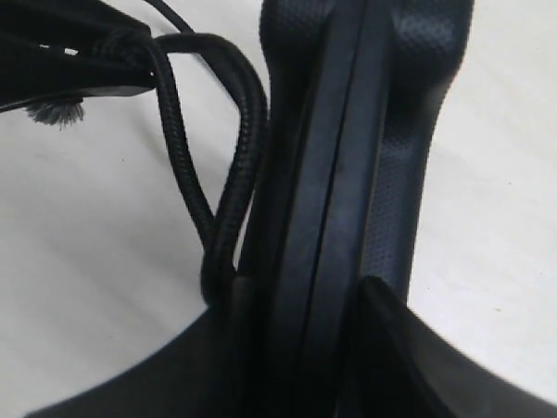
**What's the end-effector-frame vertical offset between the gripper's line and the case at (x=343, y=139) (centimetres)?**
up 5.0cm

**What side-to-side motion aligns the claw with the case at (x=343, y=139) (centimetres)?**
right 1.0cm

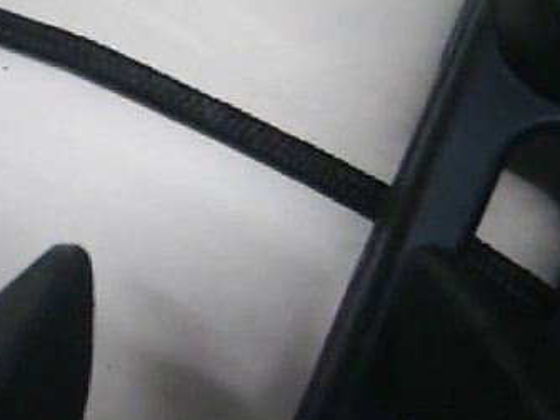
**What's the end-effector-frame vertical offset between the gripper's line and the handle at (x=429, y=180) (centimetres)?**
up 1.6cm

**What side-to-side motion aligns the claw with the handle at (x=429, y=180) (centimetres)?**
right 3.2cm

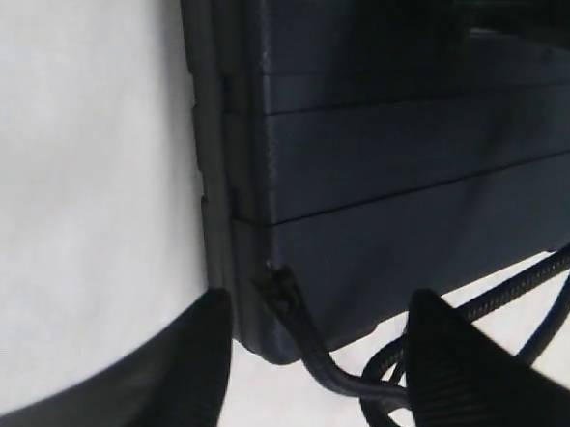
**What's the end-effector-frame vertical offset between the gripper's line and the case at (x=406, y=164) (centimetres)?**
up 2.3cm

**What side-to-side motion aligns the claw with the case at (x=406, y=164) (centimetres)?**
right 4.0cm

